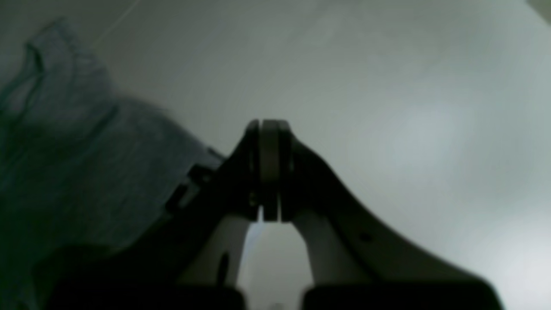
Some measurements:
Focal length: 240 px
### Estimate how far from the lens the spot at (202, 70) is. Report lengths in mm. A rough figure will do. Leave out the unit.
211

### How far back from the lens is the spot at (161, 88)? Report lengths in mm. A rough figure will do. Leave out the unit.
212

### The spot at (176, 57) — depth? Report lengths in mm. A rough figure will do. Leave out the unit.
212

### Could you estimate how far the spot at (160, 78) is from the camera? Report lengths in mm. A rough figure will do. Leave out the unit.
212

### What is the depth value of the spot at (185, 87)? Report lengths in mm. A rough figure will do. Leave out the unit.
211

